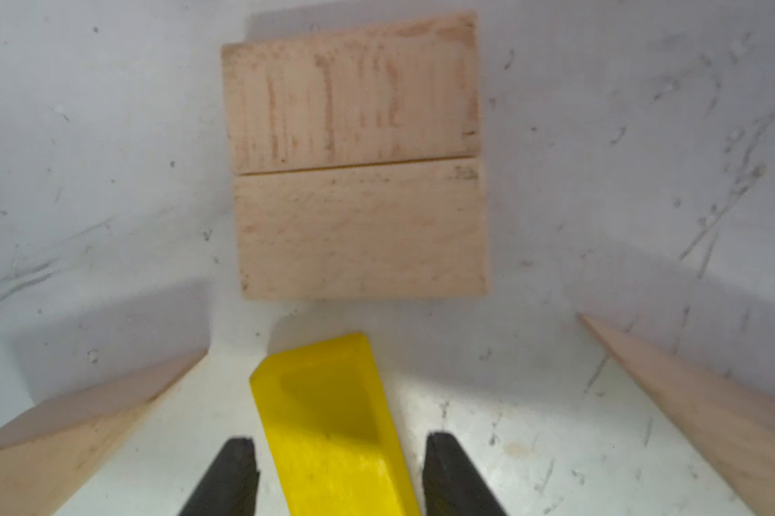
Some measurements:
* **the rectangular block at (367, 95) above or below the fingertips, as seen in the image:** above
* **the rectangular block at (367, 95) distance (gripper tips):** 2.9 in
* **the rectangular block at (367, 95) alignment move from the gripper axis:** right by 0.3 in, up by 2.4 in
